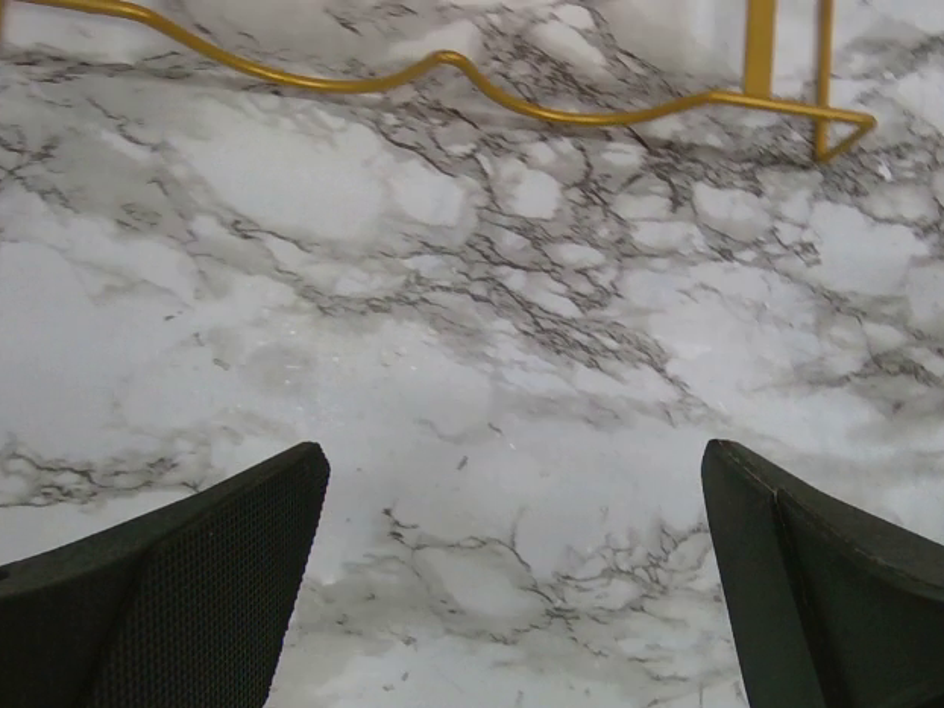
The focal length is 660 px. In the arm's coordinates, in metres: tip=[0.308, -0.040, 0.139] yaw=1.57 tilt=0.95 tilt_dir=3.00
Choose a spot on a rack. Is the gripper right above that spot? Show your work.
Rack: at (835, 114)
Where the gripper would land: (466, 436)
Gap right in the image ≈ 0.156 m
Gap up in the image ≈ 0.138 m
Image right, in the arm's axes = (cos(yaw), sin(yaw)) = (cos(1.57), sin(1.57)) = (0.001, 1.000)
Image up, in the arm's axes = (-sin(yaw), cos(yaw)) = (-1.000, 0.001)
Move = gap right × image right + gap up × image up = 0.156 × (0.001, 1.000) + 0.138 × (-1.000, 0.001) = (-0.138, 0.156) m
New position = tip + move = (0.308, -0.040) + (-0.138, 0.156) = (0.170, 0.116) m
Distance to move = √((-0.138)² + 0.156²) = 0.208 m
Lined up (within 0.02 m)? 0.208 ≥ 0.02, so no
